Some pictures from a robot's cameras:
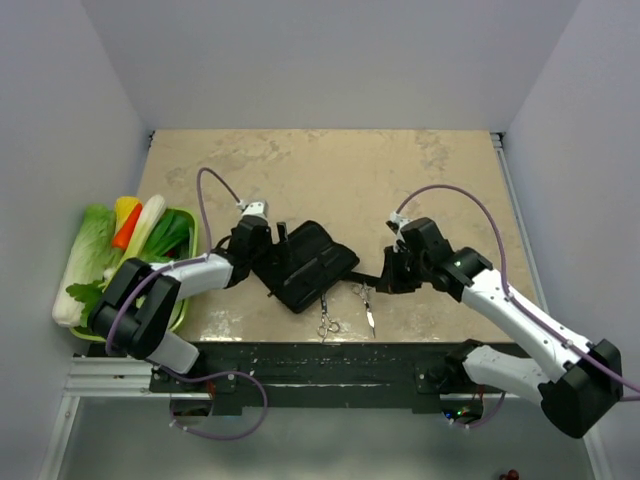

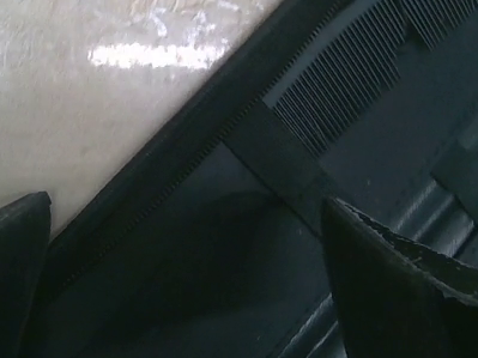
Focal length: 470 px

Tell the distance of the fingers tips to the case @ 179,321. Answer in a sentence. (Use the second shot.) The distance from the fingertips to the case @ 179,321 is 4.1 cm.
